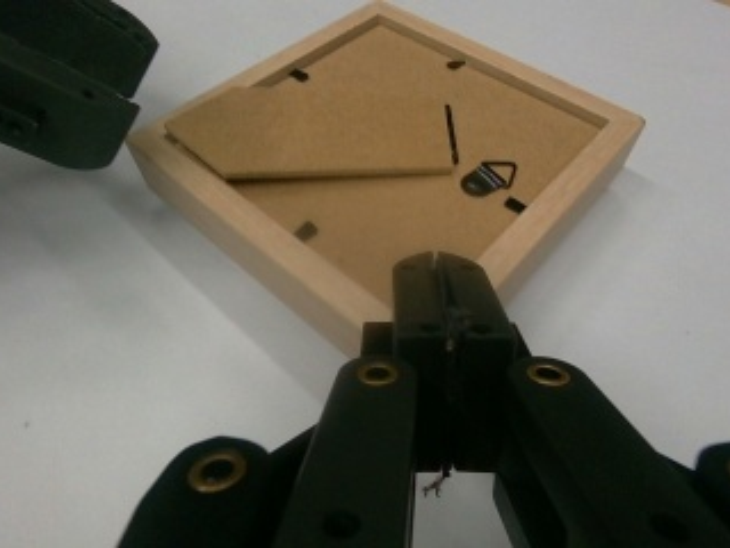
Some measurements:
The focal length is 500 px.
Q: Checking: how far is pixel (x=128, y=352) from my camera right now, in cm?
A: 14.7 cm.
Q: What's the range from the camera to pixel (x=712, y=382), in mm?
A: 135 mm.
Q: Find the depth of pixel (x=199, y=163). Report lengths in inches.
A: 5.8 in.
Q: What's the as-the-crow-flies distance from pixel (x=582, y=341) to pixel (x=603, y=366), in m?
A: 0.009 m.
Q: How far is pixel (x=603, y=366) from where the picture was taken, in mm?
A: 139 mm.
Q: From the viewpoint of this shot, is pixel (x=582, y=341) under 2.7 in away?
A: Nope.
